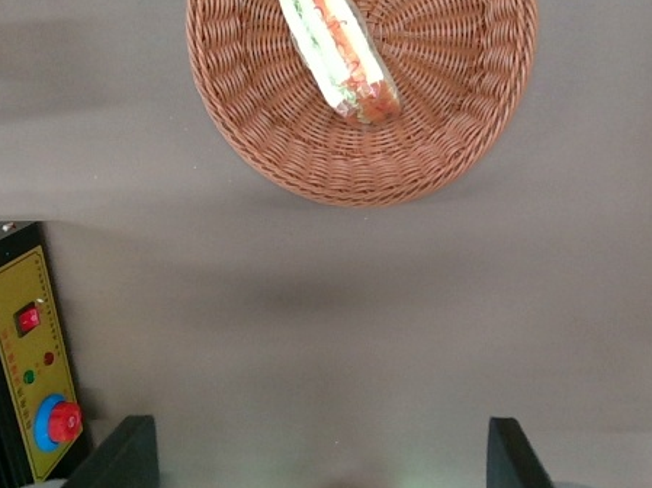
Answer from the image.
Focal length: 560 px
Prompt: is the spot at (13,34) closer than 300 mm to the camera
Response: no

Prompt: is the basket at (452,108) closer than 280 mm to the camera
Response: no

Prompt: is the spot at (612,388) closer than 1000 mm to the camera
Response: yes

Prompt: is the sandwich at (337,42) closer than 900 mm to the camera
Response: yes

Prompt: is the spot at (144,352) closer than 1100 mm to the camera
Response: yes

